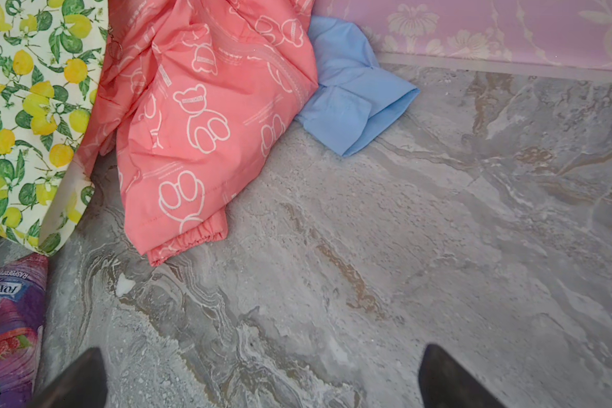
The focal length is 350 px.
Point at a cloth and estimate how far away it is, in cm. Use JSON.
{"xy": [361, 99], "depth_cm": 33.2}
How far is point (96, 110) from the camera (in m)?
0.36
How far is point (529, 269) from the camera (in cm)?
24.1
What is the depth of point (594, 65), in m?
0.32
